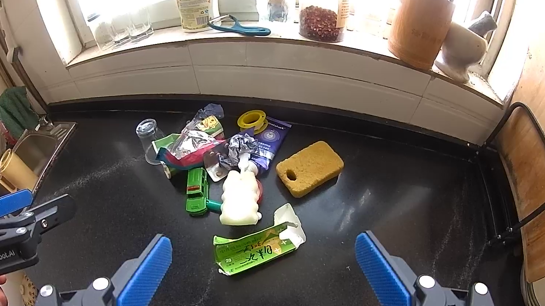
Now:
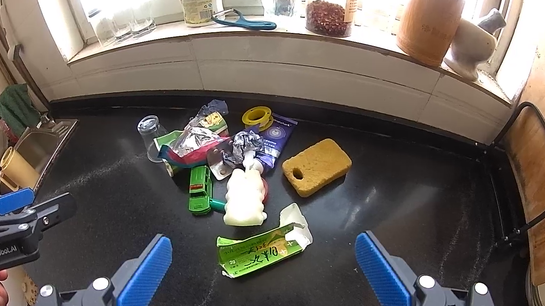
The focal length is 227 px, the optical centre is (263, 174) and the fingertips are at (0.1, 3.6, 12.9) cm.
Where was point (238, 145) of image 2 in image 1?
[233, 148]
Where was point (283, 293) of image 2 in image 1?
[278, 291]
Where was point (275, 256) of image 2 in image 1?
[270, 254]
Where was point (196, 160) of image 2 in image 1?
[193, 162]
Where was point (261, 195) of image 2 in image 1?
[256, 196]
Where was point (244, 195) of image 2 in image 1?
[239, 196]
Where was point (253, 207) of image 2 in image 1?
[248, 208]
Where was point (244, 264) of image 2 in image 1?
[239, 262]
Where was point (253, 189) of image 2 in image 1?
[248, 190]
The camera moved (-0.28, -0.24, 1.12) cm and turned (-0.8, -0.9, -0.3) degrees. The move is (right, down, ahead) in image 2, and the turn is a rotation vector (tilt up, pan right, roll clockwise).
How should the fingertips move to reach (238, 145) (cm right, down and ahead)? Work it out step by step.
In image 1: (233, 148)
Lens distortion: small
Corrected for the turn = (233, 148) rotated by (0.8, 0.9, 0.3) degrees = (237, 145)
Shift in x = 237 − 238 = -1 px, too small to triangulate
Estimated depth ≈ 34.2 cm
Right of the camera ≈ -3.9 cm
Down from the camera ≈ -4.3 cm
From the fingertips = (right, down, depth) − fingertips = (-3.9, -4.3, 34.2) − (0.1, 3.6, 12.9) = (-4.0, -7.9, 21.3) cm
Between the fingers? no
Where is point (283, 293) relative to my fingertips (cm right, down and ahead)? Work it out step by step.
In image 1: (278, 291)
Lens distortion: too large to triangulate
Estimated depth ≈ 26.9 cm
Right of the camera ≈ 2.6 cm
Down from the camera ≈ 15.9 cm
From the fingertips = (right, down, depth) − fingertips = (2.6, 15.9, 26.9) − (0.1, 3.6, 12.9) = (2.5, 12.3, 14.0) cm
Between the fingers? no
